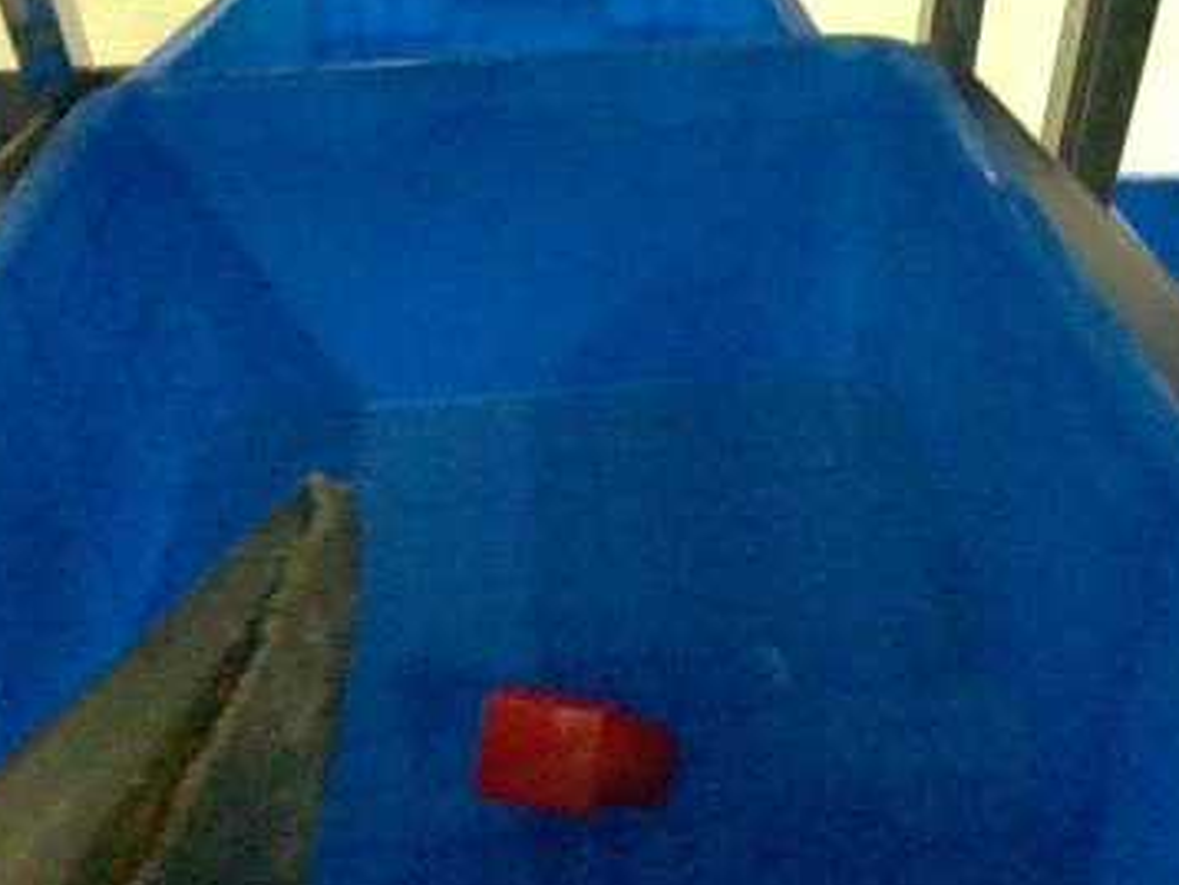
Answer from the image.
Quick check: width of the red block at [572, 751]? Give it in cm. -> 3.5 cm
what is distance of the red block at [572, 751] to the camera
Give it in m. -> 0.390 m
